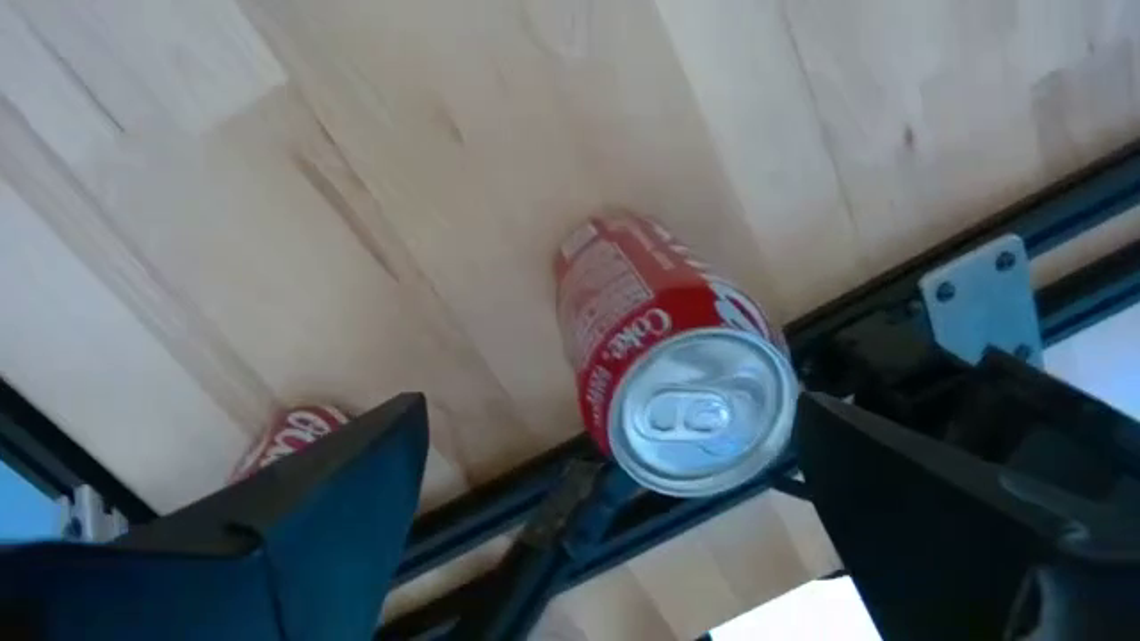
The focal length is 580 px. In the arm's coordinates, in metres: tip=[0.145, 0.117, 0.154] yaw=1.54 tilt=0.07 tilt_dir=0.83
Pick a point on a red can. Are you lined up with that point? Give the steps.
Red can: pixel (674, 344)
Where the gripper would land: (583, 248)
Offset right in the image ≈ 0.019 m
Offset up in the image ≈ -0.007 m
Image right, in the arm's axes = (cos(yaw), sin(yaw)) = (cos(1.54), sin(1.54)) = (0.031, 1.000)
Image up, in the arm's axes = (-sin(yaw), cos(yaw)) = (-1.000, 0.031)
Move = offset right * image right + offset up * image up = 0.019 * (0.031, 1.000) + (-0.007) * (-1.000, 0.031) = (0.008, 0.019) m
New position = tip + move = (0.145, 0.117) + (0.008, 0.019) = (0.153, 0.136) m
Length of the move = sqrt(0.008^2 + 0.019^2) = 0.021 m
Lined up (within 0.02 m)? 0.021 >= 0.02, so no
